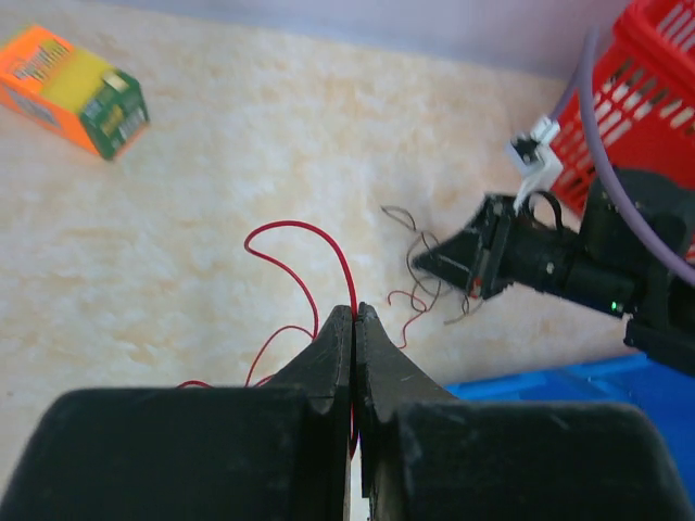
Seen from the camera, the orange box near (71, 88) lies at a depth of 42 cm.
Seen from the camera, the surface at (671, 103) lies at a depth of 42 cm.
Seen from the camera, the surface at (517, 340) lies at a depth of 52 cm.
Seen from the camera, the surface at (403, 193) lies at a depth of 55 cm.
Seen from the camera, the surface at (533, 295) lies at a depth of 54 cm.
Seen from the camera, the surface at (642, 284) lies at a depth of 32 cm.
